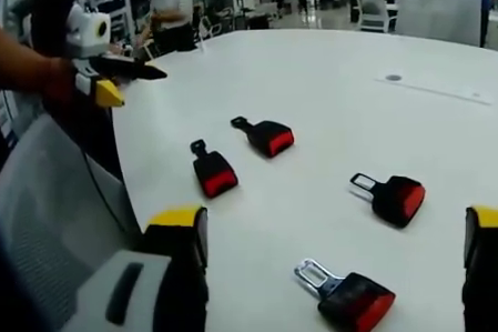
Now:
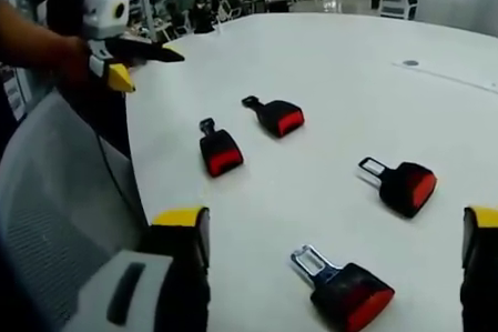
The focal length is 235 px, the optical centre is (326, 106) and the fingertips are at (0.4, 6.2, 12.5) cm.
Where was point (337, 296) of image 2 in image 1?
[343, 304]
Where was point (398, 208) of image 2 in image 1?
[391, 219]
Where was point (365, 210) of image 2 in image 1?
[359, 222]
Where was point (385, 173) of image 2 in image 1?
[376, 187]
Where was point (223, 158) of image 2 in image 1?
[218, 179]
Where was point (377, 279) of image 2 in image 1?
[378, 285]
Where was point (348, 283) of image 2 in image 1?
[353, 291]
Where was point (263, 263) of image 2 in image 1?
[267, 279]
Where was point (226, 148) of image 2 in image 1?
[220, 169]
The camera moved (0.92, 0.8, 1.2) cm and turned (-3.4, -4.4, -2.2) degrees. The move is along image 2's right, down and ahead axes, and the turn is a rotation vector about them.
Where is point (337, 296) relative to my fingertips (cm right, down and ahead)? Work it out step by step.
Same point in image 1: (343, 304)
Lens distortion: large, but it mostly cancels out here
Without the rotation = (343, 304) rotated by (3.4, 4.4, 2.2) degrees = (353, 283)
Shift in x = 353 − 337 = 16 px
Pixels from centre = 353 − 326 = 27 px
Depth = (focal length × move right − pixels from centre × move ahead) ÷ shift = (235 × 0.92 − 27 × 1.2) ÷ 16 = (216.2 − 32.4) ÷ 16 = 183.8 ÷ 16 = 11.5 cm
Right of the camera ≈ 0.7 cm
Down from the camera ≈ 12.3 cm
From the fingertips = (right, down, depth) − fingertips = (0.7, 12.3, 11.5) − (0.4, 6.2, 12.5) = (0.3, 6.1, -1.0) cm
Would closing now pinch that exact spot? no
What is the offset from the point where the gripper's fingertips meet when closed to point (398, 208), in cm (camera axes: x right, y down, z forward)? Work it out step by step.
Same point in image 1: (391, 219)
Lens distortion: too large to triangulate
Depth ≈ 20.7 cm
Right of the camera ≈ 7.1 cm
Down from the camera ≈ 10.0 cm
From the fingertips = (right, down, depth) − fingertips = (7.1, 10.0, 20.7) − (0.4, 6.2, 12.5) = (6.7, 3.8, 8.2) cm
Would closing now pinch that exact spot? no
